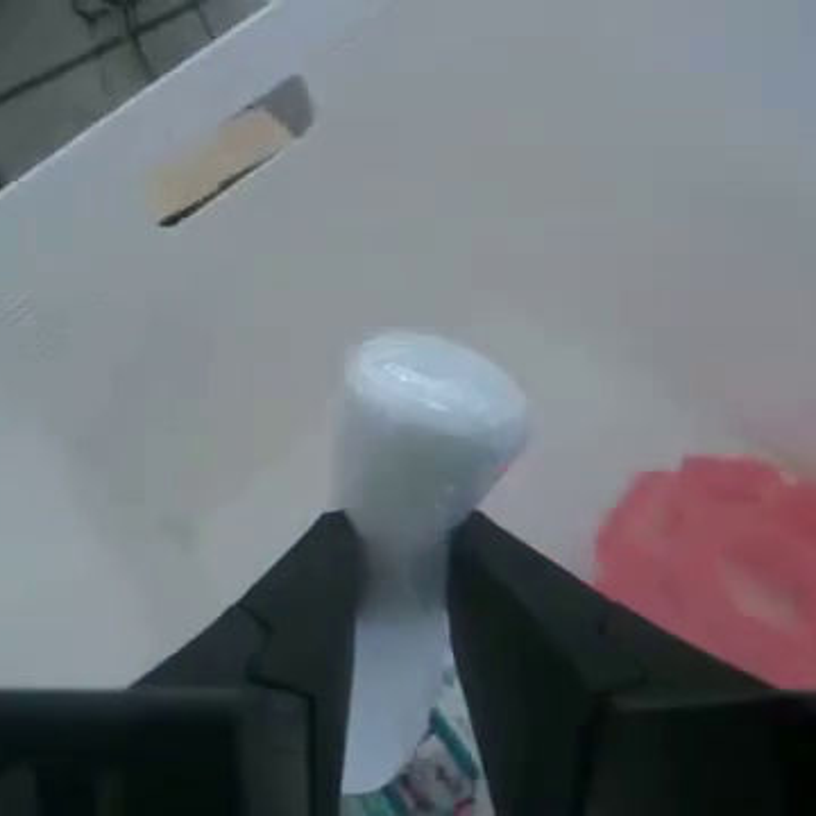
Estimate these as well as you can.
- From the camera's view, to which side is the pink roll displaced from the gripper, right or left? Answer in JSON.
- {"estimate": "right"}
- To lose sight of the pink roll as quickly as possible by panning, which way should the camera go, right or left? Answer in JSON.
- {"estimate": "left"}
